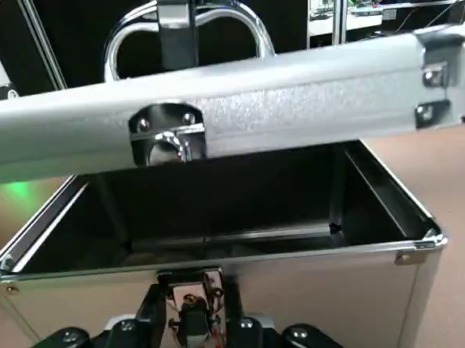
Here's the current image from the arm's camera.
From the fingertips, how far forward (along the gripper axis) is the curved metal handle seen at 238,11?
5.4cm
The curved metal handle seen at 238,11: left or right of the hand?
right
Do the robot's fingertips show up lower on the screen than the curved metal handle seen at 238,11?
yes
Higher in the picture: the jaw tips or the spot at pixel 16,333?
the jaw tips
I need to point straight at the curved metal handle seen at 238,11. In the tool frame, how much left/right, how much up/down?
2.5cm to the right, 16.2cm up
